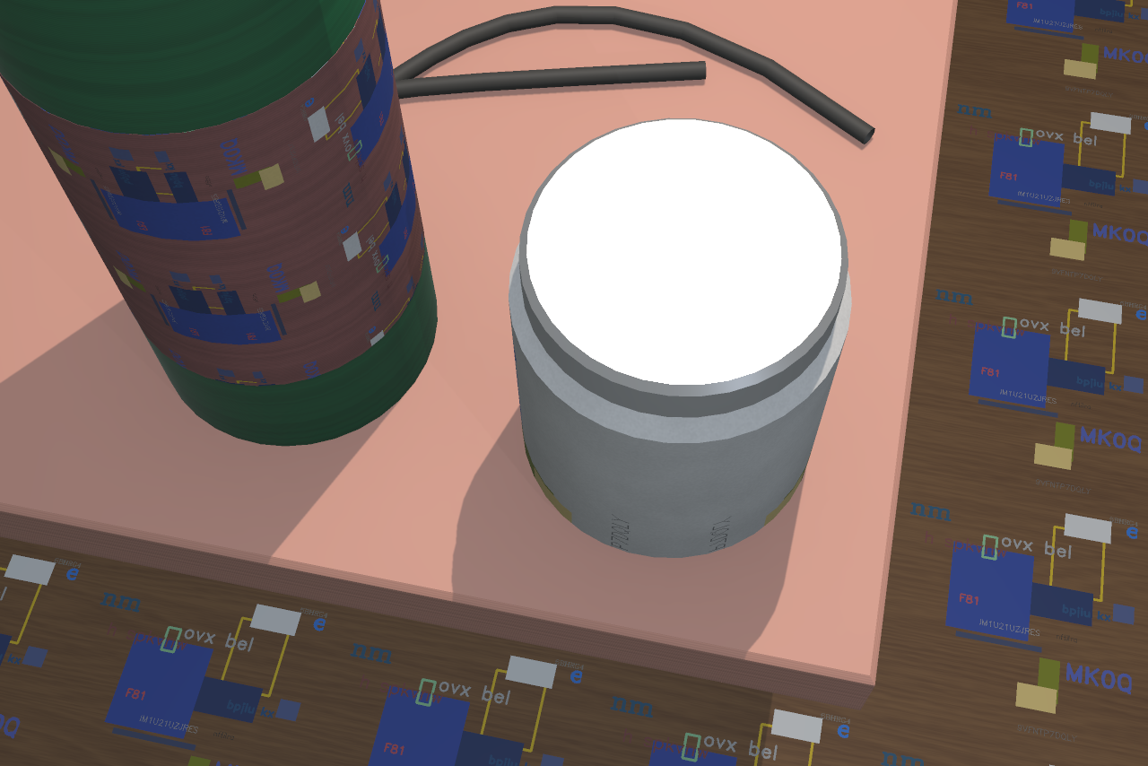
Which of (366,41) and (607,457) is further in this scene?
(607,457)

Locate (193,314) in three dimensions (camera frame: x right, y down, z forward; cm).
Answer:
(-9.8, -1.8, 38.0)

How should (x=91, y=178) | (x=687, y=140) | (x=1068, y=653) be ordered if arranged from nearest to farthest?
(x=91, y=178)
(x=687, y=140)
(x=1068, y=653)

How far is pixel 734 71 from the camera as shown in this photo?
513 mm

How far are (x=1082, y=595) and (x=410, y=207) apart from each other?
0.887 metres

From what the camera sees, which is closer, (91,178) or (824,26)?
(91,178)

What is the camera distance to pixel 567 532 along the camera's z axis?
1.426 ft

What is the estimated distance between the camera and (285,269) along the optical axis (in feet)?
1.200

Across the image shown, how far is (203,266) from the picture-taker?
0.358m

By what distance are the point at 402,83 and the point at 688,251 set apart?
18.5 cm

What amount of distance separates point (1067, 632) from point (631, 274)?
2.904ft

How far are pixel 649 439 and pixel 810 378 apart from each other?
0.042 m

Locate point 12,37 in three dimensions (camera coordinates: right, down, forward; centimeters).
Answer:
(-11.1, -6.9, 29.3)

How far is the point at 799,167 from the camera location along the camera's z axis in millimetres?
368

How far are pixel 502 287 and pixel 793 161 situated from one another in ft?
0.436

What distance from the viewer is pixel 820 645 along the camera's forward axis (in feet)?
1.371

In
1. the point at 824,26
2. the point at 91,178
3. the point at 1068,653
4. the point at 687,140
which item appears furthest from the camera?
the point at 1068,653

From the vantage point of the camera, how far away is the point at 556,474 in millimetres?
408

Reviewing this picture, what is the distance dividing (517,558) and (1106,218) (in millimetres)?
1019

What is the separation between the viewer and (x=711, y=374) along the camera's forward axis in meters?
0.342

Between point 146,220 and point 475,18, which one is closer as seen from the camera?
point 146,220

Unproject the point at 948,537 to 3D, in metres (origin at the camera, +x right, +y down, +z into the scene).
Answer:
(0.296, 0.122, 1.169)

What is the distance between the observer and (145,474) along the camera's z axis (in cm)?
44.5
